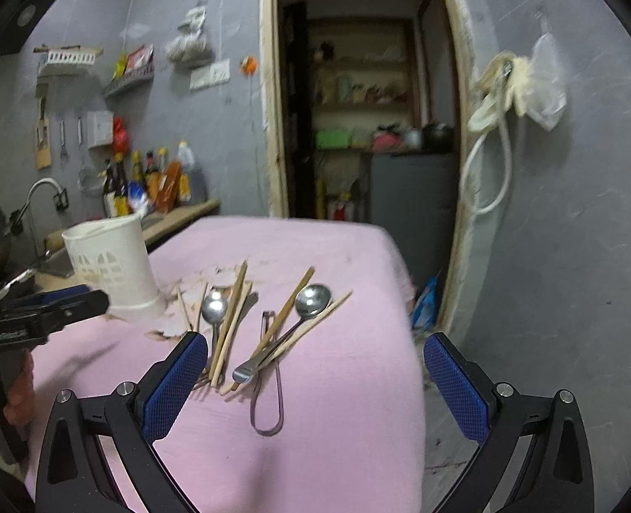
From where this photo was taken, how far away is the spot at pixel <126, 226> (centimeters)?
About 23.9 centimeters

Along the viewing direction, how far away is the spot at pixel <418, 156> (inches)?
About 43.2 inches

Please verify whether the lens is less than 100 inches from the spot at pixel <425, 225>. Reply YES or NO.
YES

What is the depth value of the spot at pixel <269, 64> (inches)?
About 28.0 inches

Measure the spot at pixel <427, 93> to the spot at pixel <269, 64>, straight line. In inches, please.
About 55.7 inches

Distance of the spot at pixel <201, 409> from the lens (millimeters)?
About 171 millimeters

